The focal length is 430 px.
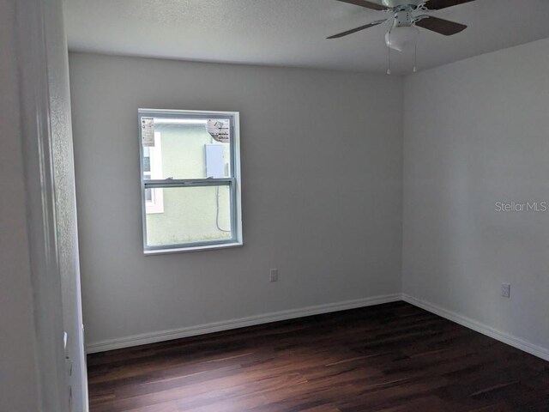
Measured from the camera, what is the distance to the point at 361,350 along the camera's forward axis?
3.55m

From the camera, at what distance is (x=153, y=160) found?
12.2 feet

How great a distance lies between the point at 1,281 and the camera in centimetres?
43

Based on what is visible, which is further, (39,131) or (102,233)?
(102,233)

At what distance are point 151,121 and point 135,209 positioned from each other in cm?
76

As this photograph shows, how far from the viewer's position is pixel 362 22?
9.04 feet

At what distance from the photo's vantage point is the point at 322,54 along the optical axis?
357cm

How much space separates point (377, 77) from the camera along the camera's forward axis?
4.43 m

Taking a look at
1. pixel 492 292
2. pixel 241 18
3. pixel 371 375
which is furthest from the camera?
pixel 492 292

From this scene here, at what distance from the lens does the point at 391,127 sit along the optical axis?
4.54m

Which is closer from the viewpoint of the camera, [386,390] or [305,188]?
[386,390]

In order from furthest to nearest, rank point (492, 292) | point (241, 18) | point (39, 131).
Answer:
point (492, 292), point (241, 18), point (39, 131)

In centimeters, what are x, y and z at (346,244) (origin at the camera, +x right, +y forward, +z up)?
(75, 446, -40)

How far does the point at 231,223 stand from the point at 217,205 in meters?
0.22

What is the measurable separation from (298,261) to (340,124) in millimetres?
1432

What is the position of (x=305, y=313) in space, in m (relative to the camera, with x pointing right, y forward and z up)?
(0.32, 4.34, -1.09)

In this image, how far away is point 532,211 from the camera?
338 cm

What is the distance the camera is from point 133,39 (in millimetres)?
3006

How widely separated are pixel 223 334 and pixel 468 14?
10.3 ft

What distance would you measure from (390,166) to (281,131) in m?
1.32

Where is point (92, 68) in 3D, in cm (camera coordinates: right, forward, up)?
(-144, 338, 109)

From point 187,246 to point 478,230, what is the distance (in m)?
2.62

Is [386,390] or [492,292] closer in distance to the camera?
[386,390]
